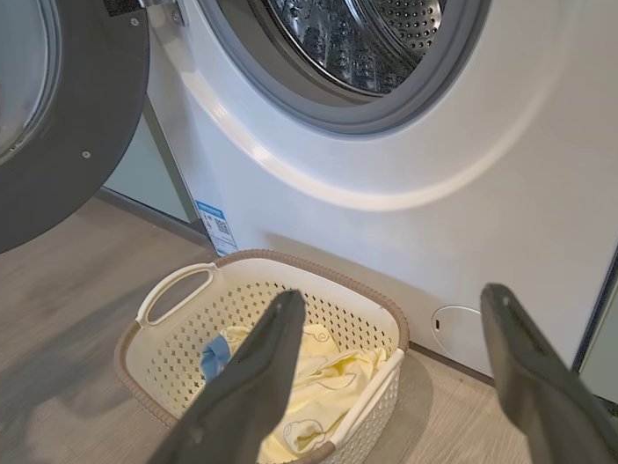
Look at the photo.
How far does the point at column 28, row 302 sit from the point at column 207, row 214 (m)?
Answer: ~0.382 m
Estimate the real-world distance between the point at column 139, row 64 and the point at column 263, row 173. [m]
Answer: ~0.174 m
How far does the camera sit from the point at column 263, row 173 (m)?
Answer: ~0.565 m
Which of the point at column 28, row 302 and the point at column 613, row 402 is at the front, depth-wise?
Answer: The point at column 613, row 402
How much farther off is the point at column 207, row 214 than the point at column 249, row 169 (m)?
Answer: ~0.167 m
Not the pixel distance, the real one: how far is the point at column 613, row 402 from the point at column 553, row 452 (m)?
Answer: ~0.464 m
